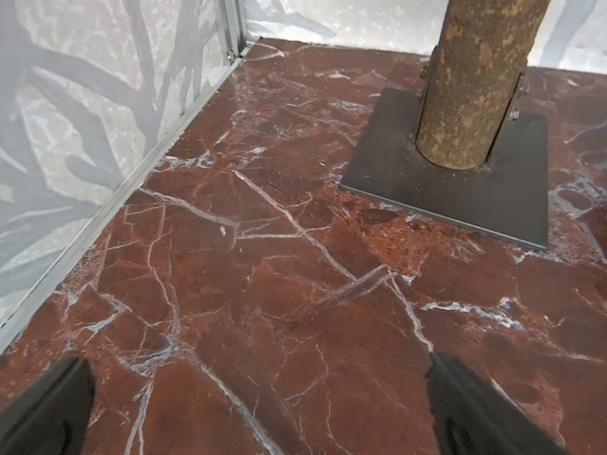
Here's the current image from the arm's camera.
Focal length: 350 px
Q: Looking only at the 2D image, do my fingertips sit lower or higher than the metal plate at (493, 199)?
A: lower
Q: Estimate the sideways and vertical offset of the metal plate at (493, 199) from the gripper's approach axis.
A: right: 17.9 cm, down: 4.7 cm
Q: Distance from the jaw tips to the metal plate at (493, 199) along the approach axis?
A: 16.6 cm
